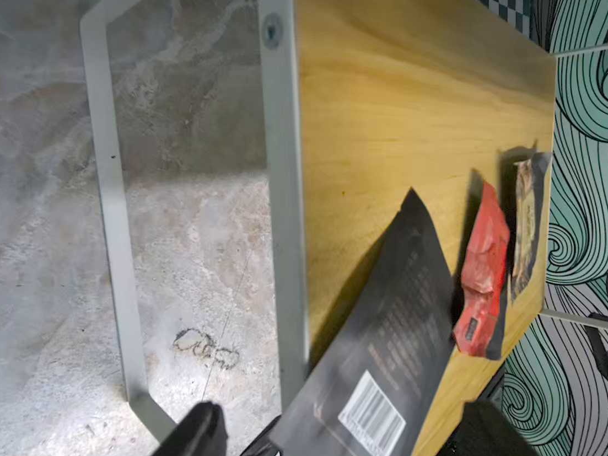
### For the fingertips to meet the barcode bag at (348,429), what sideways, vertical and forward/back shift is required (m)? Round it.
right: 0.00 metres; down: 0.02 metres; forward: 0.01 metres

